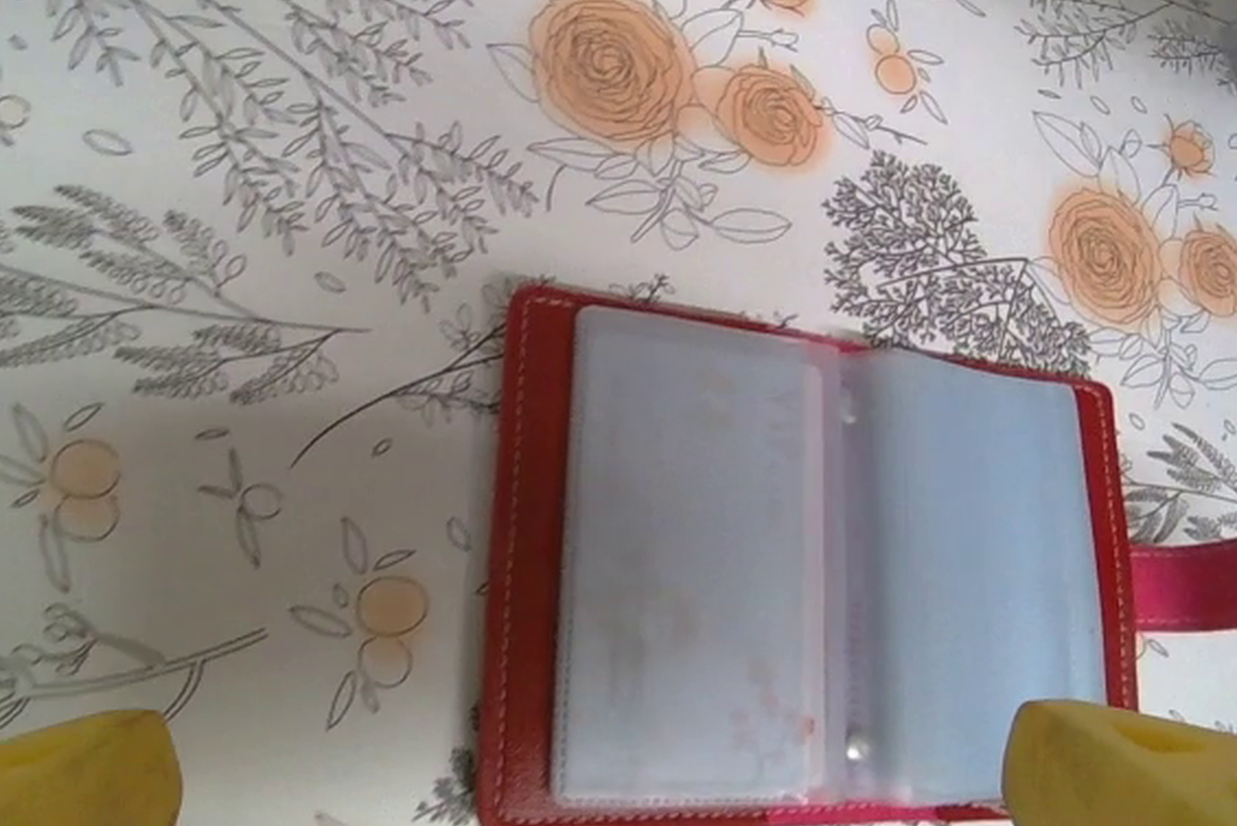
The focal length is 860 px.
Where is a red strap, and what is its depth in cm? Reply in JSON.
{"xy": [1196, 583], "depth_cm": 20.3}
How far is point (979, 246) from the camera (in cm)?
22.0
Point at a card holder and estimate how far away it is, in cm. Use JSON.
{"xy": [817, 583], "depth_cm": 17.7}
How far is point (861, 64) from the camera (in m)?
0.220
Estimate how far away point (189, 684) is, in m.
0.145
